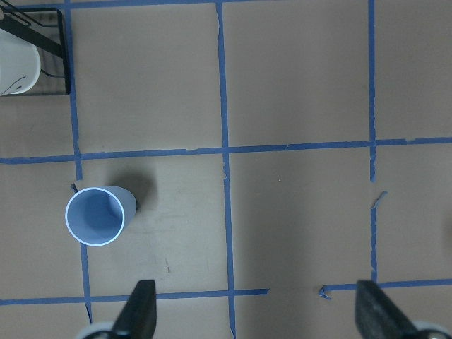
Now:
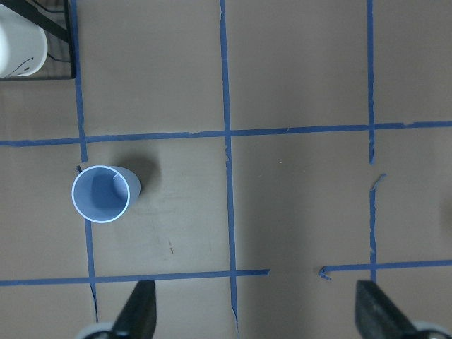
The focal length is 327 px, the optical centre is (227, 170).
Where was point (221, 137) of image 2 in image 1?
[219, 154]
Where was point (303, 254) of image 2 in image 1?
[303, 273]
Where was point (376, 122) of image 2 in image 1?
[377, 138]
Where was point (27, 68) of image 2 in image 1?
[19, 87]
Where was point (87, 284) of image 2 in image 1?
[83, 304]
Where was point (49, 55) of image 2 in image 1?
[43, 71]
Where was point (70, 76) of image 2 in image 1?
[65, 92]
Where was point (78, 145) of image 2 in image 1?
[73, 162]
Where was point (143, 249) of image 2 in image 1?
[140, 268]
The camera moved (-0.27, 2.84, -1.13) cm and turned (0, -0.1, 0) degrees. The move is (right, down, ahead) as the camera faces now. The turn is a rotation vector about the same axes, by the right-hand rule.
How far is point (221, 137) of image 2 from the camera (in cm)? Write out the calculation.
In image 1: (219, 154)
Lens distortion: small
Corrected for the turn = (219, 154) rotated by (0, 0.1, 0) degrees = (220, 154)
Disparity in y = 154 - 137 = 17 px
Pixels from centre = 154 - 170 = -16 px
Depth = (focal length * move down - pixels from centre * move ahead) / disparity = (327 * 2.84 - (-16) * (-1.13)) / 17 = (928.68 - 18.08) / 17 = 910.6 / 17 = 53.6 cm
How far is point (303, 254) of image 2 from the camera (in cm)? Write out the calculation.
In image 1: (303, 273)
Lens distortion: small
Corrected for the turn = (303, 273) rotated by (0, 0.1, 0) degrees = (304, 273)
Disparity in y = 273 - 254 = 19 px
Pixels from centre = 273 - 170 = 103 px
Depth = (focal length * move down - pixels from centre * move ahead) / disparity = (327 * 2.84 - 103 * (-1.13)) / 19 = (928.68 - (-116.39)) / 19 = 1045.07 / 19 = 55.0 cm
